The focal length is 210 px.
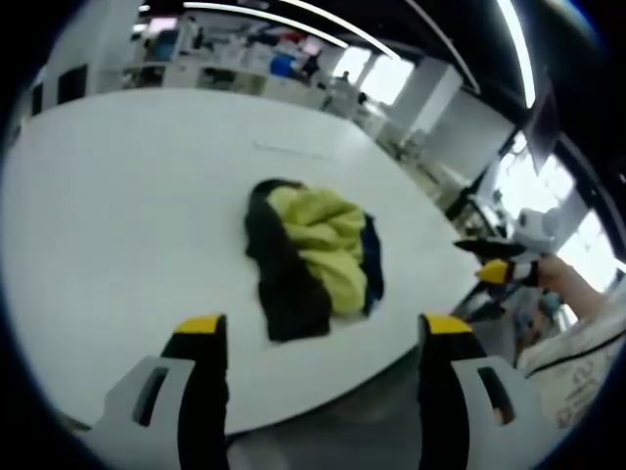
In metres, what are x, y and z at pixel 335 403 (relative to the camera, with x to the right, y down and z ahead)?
(0.018, 0.220, 0.196)

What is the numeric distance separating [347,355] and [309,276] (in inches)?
4.98

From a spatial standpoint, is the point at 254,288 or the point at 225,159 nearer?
the point at 254,288

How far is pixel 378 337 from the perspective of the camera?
0.946 ft

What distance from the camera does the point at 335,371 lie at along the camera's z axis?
22.7cm

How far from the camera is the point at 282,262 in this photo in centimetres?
27.6

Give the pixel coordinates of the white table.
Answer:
[117, 196]

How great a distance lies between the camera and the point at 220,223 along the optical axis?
310 mm

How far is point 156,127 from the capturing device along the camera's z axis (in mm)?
394

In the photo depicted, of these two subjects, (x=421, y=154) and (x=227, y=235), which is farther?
(x=421, y=154)

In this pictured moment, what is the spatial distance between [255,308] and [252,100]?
0.947m

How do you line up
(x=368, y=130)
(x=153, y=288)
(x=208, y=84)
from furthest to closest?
1. (x=208, y=84)
2. (x=368, y=130)
3. (x=153, y=288)

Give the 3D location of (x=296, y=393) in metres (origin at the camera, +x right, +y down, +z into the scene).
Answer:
(-0.029, 0.192, 0.189)

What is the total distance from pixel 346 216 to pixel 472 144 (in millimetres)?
4765

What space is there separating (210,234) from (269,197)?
130 mm

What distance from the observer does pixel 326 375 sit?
219 mm

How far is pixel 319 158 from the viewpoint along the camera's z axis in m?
0.625

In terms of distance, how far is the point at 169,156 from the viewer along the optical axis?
35.4 centimetres
